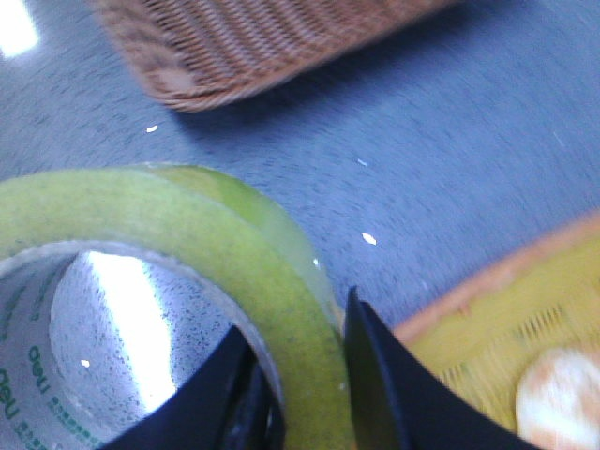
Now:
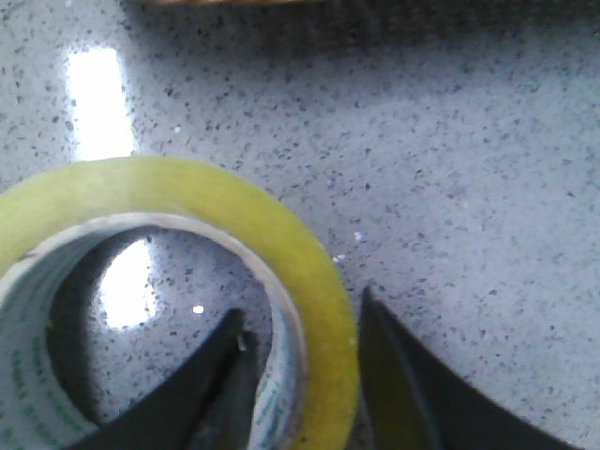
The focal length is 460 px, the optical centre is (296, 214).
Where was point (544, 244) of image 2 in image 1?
[410, 173]
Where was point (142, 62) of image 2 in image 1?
[195, 142]
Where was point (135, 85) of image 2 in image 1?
[195, 153]
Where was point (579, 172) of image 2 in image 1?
[417, 135]
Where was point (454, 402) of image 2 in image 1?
on the gripper
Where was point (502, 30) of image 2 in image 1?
[356, 81]
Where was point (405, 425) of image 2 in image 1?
on the gripper
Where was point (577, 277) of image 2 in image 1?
[432, 184]
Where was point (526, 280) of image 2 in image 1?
[406, 192]
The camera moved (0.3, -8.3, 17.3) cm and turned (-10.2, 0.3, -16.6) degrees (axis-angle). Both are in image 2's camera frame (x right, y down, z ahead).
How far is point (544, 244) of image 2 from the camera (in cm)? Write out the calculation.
Same point in image 1: (410, 173)
Lens distortion: small
With the camera's turn undone = (410, 173) rotated by (10.2, -0.3, 16.6) degrees = (429, 125)
Parallax in y = 125 − 244 = -119 px
Pixels from centre = 125 − 214 = -89 px
Depth = (focal length × move down − pixels from centre × move ahead) / parallax = (460 × (-8.3) − (-89) × 17.3) / (-119) = (-3818 − (-1539.7)) / (-119) = -2278.3 / (-119) = 19.1 cm
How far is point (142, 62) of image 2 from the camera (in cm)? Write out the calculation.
Same point in image 1: (195, 142)
Lens distortion: small
With the camera's turn undone = (195, 142) rotated by (10.2, -0.3, 16.6) degrees = (226, 28)
Parallax in x = 226 − 142 = 84 px
Pixels from centre = 226 − 296 = -70 px
Depth = (focal length × move right − pixels from centre × move ahead) / parallax = (460 × 0.3 − (-70) × 17.3) / 84 = (138 − (-1211)) / 84 = 1349 / 84 = 16.1 cm
